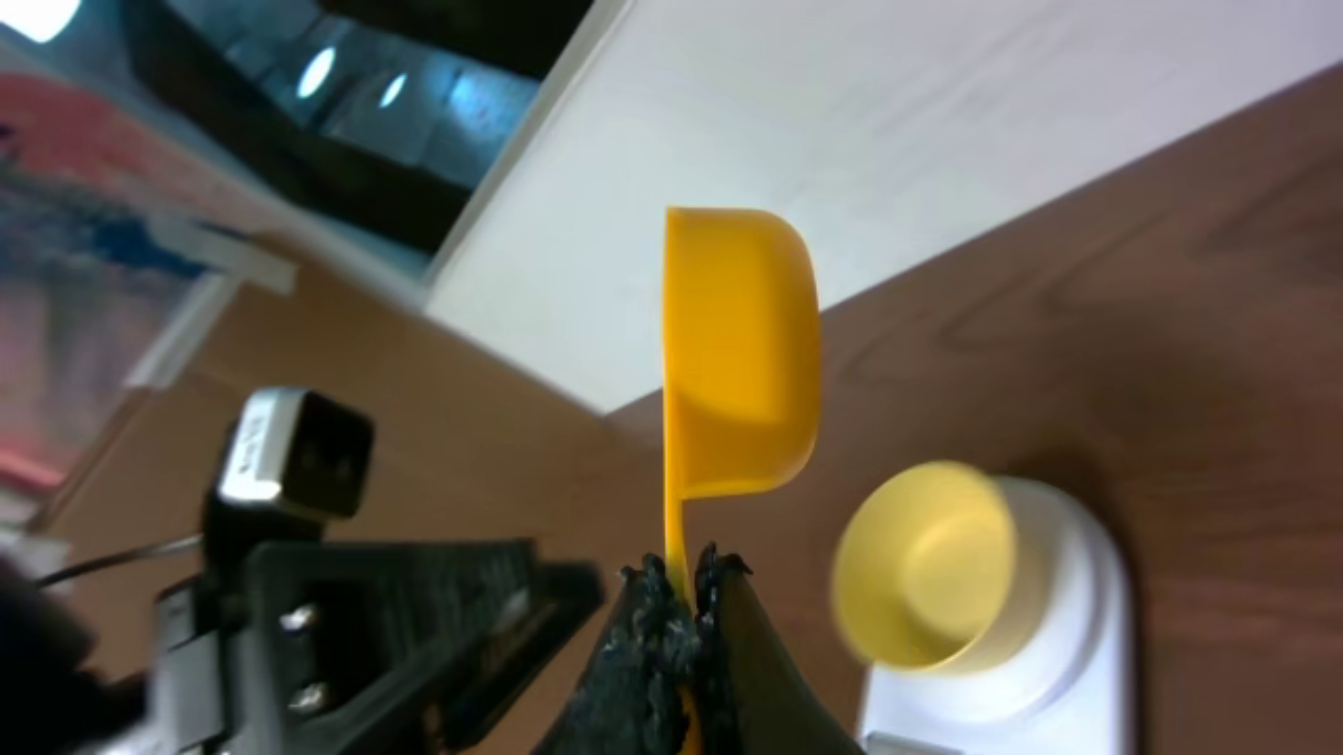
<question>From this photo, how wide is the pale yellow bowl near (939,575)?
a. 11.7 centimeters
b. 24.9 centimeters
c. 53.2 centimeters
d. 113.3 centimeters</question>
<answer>a.</answer>
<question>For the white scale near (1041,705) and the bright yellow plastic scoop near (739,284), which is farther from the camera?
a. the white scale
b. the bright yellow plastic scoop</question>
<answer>a.</answer>
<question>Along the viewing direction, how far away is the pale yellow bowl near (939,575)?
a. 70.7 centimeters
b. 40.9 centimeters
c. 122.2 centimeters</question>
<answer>b.</answer>
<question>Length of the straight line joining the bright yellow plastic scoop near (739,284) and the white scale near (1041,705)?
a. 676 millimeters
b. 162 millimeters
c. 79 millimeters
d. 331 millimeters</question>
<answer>d.</answer>
